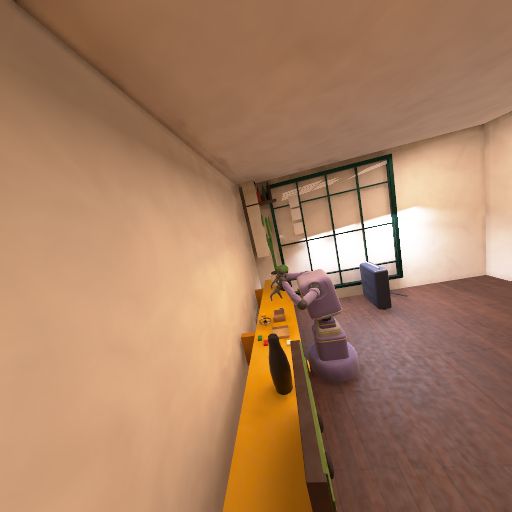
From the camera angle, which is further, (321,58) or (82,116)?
(321,58)

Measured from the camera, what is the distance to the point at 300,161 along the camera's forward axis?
2.843m

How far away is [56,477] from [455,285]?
5.086 metres

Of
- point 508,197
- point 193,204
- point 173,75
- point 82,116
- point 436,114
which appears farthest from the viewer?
point 508,197

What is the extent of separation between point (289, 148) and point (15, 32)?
2.085 m

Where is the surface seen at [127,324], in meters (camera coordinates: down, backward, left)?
(0.253, -0.686, 0.475)

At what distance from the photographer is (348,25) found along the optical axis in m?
0.838

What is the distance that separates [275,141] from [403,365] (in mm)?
2815

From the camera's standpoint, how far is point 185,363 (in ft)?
3.192

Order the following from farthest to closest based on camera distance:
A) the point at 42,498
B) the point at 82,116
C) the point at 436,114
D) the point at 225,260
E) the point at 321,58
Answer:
the point at 436,114
the point at 225,260
the point at 321,58
the point at 82,116
the point at 42,498

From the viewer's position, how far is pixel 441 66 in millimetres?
1292

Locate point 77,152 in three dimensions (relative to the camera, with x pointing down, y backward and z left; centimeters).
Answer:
(-35.1, -63.0, 60.6)

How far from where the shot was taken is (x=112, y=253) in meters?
0.684

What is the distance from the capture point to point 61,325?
49.4cm

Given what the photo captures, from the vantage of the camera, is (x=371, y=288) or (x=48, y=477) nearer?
(x=48, y=477)

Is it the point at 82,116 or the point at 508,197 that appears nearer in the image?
the point at 82,116

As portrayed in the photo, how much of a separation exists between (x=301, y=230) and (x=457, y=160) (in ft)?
9.447

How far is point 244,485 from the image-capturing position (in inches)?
30.24

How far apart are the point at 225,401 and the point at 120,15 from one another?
1.994 meters

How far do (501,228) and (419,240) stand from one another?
112.3 centimetres

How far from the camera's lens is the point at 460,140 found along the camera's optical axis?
10.374 feet

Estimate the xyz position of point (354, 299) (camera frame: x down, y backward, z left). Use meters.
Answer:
(0.872, -3.722, -1.975)

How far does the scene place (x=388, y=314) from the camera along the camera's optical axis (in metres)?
3.021
